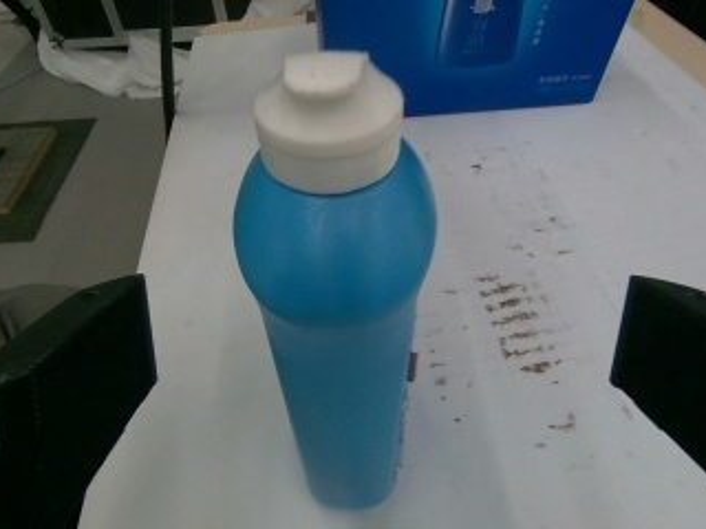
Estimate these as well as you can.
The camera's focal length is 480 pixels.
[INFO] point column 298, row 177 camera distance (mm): 100
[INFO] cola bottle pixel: Not in the image
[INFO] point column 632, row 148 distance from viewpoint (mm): 399
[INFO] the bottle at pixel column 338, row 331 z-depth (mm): 112
